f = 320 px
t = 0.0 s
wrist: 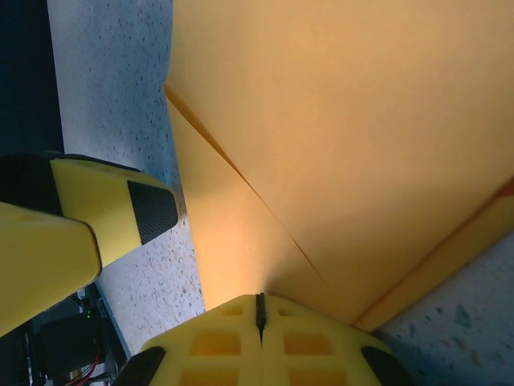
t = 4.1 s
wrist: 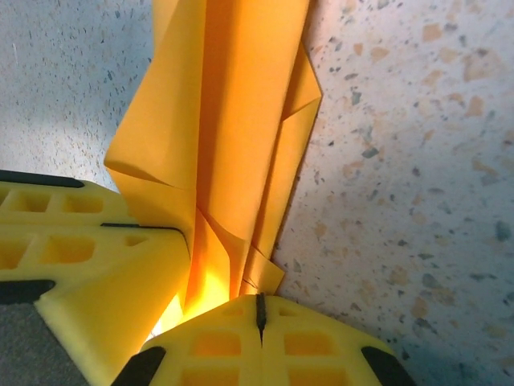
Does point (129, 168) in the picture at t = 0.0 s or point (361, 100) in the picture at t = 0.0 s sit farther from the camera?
point (129, 168) in the picture at t = 0.0 s
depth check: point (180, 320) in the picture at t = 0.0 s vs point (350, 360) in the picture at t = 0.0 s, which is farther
point (180, 320) in the picture at t = 0.0 s
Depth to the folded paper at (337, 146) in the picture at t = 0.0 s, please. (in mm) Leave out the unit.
67
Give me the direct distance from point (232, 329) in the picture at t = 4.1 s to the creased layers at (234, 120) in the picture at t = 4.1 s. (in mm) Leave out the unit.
49
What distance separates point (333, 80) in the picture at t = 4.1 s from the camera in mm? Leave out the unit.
68
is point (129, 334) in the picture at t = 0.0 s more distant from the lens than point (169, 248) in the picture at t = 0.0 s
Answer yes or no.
yes
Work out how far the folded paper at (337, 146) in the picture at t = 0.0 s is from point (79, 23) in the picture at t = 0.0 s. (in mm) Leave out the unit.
342
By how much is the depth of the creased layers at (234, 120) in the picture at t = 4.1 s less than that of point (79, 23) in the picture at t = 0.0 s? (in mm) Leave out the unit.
226
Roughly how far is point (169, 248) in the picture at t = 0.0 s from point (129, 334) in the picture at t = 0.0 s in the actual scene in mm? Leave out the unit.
173
